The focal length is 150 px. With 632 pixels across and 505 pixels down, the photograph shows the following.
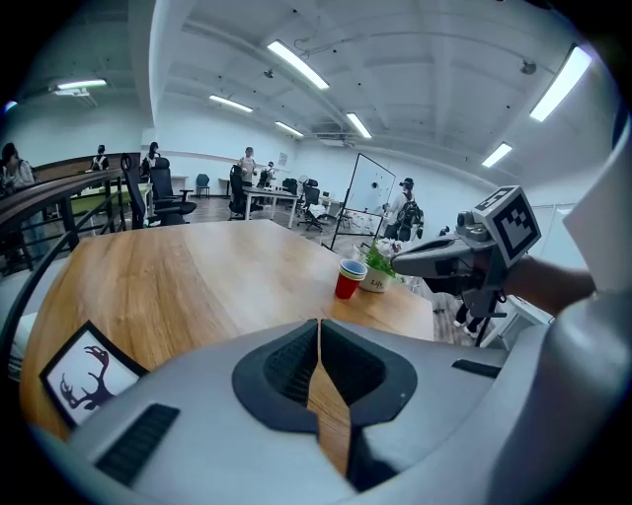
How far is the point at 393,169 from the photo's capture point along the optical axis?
4330 millimetres

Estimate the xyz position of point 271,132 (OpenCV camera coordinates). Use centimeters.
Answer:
(-179.5, -464.8, 493.3)

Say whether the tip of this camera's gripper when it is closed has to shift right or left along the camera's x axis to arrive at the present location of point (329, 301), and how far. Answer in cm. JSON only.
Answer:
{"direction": "right", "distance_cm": 2.7}

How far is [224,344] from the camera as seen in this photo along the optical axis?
0.216ft

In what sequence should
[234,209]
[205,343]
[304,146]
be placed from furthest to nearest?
1. [304,146]
2. [234,209]
3. [205,343]

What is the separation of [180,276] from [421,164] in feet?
19.204

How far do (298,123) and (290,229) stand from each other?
453.0 centimetres

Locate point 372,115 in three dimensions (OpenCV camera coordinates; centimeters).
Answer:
(166.9, -393.0, 336.7)

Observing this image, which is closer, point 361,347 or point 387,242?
point 361,347

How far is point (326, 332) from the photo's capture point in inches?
3.67

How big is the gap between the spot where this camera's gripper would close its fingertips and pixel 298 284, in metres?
0.314

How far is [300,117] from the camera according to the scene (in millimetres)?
4374

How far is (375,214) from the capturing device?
2864 millimetres

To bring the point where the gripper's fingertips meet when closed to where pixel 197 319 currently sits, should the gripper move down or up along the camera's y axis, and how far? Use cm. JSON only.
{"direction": "down", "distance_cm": 8.0}

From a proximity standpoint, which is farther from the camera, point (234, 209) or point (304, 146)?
point (304, 146)

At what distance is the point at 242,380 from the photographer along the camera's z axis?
43 mm

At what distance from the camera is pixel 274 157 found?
552.1 cm

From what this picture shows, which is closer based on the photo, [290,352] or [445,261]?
[290,352]

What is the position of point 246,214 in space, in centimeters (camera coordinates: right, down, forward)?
(-123.2, -60.8, 246.4)

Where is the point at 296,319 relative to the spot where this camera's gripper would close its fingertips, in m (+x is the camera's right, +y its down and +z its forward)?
(-0.049, 0.097, 0.189)

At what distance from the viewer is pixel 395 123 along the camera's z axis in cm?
338.2

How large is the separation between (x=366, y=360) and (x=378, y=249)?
1.361ft

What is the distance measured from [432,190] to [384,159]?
74.94 inches

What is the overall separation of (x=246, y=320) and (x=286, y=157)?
23.215 ft

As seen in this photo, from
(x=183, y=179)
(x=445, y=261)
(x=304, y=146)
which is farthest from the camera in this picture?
(x=304, y=146)

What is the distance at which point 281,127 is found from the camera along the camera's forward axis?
495.9 centimetres

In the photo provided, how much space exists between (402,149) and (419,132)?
763 mm
